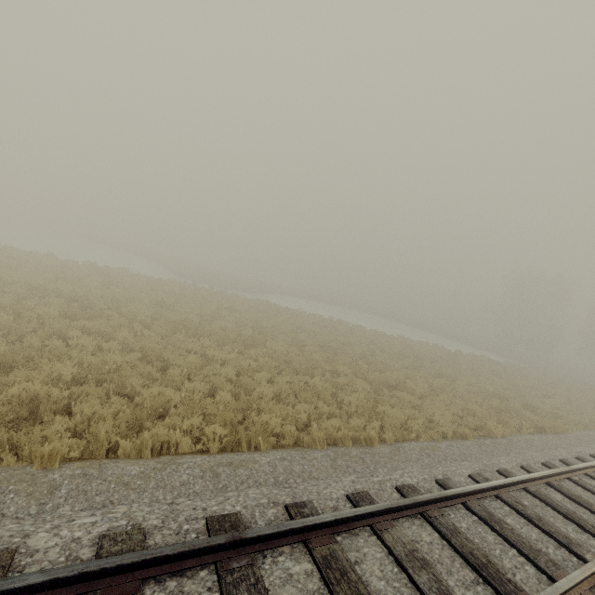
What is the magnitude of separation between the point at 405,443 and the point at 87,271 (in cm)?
2179

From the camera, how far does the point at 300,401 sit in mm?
8781

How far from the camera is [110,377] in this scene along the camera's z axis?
7.25 meters

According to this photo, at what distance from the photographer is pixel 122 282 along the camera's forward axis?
1833cm

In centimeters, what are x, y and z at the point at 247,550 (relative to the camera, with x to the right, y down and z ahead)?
(-54, 277, 325)

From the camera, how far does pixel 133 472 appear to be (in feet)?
13.7

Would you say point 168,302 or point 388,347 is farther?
point 388,347

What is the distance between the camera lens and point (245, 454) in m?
5.41

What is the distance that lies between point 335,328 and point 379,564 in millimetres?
18870

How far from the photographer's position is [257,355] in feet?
38.0

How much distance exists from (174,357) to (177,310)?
6552 millimetres

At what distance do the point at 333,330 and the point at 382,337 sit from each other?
251 inches

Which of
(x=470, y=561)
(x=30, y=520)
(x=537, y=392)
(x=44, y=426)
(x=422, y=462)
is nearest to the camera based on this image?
(x=30, y=520)

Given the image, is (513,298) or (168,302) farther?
(513,298)

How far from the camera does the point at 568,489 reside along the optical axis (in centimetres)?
661

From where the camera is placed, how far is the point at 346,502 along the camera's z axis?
14.8ft

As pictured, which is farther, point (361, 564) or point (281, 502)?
point (281, 502)

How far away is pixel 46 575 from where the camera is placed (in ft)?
7.97

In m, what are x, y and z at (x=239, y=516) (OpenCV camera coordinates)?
(-0.72, 2.71, 3.68)

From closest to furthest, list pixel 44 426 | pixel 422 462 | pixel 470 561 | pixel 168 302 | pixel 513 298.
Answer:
pixel 470 561 → pixel 44 426 → pixel 422 462 → pixel 168 302 → pixel 513 298

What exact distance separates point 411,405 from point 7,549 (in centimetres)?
1037
